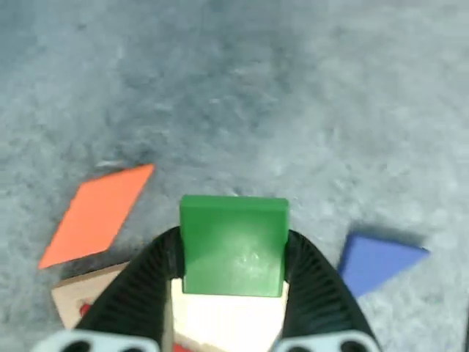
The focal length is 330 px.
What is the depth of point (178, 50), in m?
0.159
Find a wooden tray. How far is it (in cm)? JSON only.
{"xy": [72, 299], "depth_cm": 16.7}
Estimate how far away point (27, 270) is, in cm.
17.0
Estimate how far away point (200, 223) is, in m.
0.113
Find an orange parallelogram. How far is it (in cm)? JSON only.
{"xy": [96, 214], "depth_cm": 16.0}
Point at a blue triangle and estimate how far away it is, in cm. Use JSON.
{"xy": [377, 259], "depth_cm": 18.2}
